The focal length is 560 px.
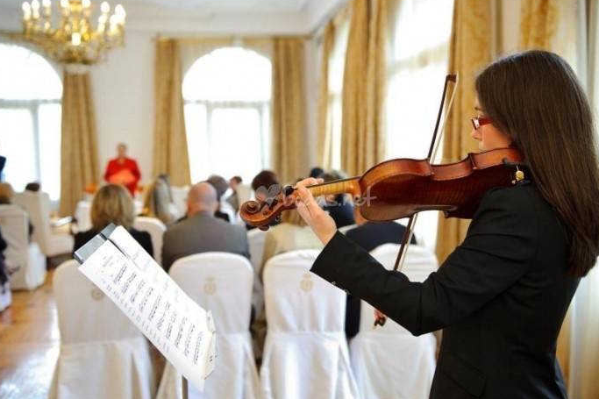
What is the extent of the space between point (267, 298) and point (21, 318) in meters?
3.14

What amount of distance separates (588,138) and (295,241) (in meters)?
2.38

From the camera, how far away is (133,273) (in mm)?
1396

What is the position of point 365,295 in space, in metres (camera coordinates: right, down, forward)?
(0.12, 0.18, 1.05)

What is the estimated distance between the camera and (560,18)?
2680mm

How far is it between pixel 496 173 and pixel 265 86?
9255mm

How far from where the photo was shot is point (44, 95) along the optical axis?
956cm

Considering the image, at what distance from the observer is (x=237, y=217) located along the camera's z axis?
216 inches

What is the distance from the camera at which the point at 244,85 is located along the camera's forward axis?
10.1m

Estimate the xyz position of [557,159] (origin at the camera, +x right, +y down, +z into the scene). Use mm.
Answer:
(478, -75, 1024)

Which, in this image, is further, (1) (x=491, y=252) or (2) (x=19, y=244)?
(2) (x=19, y=244)

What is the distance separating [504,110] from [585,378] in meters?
2.11

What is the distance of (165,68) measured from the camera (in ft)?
31.1

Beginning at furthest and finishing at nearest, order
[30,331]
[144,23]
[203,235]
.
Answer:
[144,23]
[30,331]
[203,235]

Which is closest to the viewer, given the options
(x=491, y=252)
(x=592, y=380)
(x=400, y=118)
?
(x=491, y=252)

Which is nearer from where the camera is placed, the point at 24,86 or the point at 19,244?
the point at 19,244

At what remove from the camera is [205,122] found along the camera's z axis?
9.90m

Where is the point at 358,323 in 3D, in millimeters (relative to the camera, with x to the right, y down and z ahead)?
(331, 695, 3140)

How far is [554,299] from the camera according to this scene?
1069mm

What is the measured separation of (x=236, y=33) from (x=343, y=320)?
305 inches

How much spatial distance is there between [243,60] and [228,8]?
3.47 ft

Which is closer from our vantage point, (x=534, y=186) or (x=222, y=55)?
(x=534, y=186)

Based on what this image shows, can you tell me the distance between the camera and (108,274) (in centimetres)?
127
